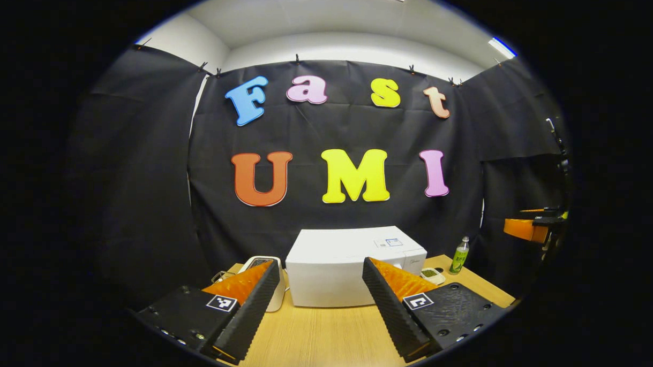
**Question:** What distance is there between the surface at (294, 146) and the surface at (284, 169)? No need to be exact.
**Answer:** Around 13 cm.

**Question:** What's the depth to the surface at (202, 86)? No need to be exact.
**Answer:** It's roughly 66 cm from the lens.

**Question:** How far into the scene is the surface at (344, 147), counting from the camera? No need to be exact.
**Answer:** It's about 79 cm away.

